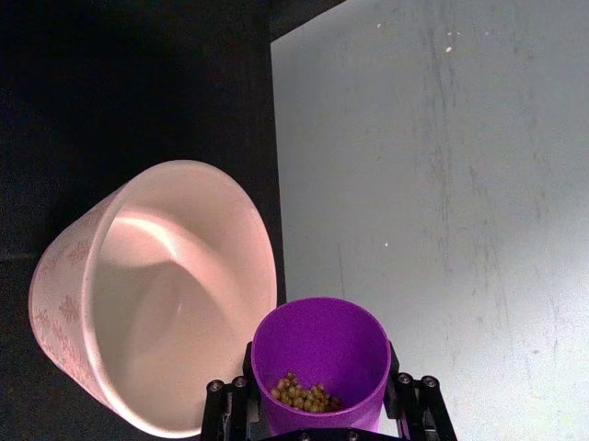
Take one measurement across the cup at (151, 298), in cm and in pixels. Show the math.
Real size ≈ 12.3 cm
Endpoints: (87, 391), (234, 181)
Apparent size = √((234 − 87)² + (391 − 181)²) = 256 px
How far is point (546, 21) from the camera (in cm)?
55.1
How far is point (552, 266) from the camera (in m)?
0.529
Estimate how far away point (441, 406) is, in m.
0.124
